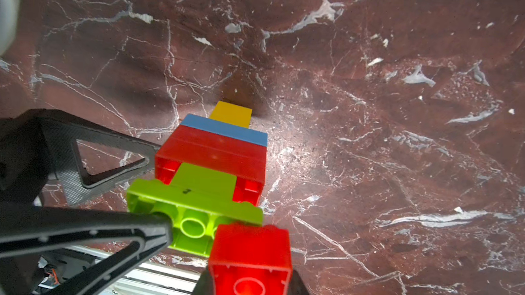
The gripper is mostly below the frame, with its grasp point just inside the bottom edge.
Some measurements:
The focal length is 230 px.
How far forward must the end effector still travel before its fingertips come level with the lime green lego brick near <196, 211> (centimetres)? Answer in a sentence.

For the fingertips to be even with the lime green lego brick near <196, 211>, the arm must advance 2.1 centimetres.

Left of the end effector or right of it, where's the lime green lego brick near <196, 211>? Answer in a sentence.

Relative to the gripper, the lime green lego brick near <196, 211> is on the left.

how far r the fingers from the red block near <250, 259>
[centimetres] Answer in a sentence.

Right now, the red block near <250, 259> is 1.4 centimetres from the gripper tips.

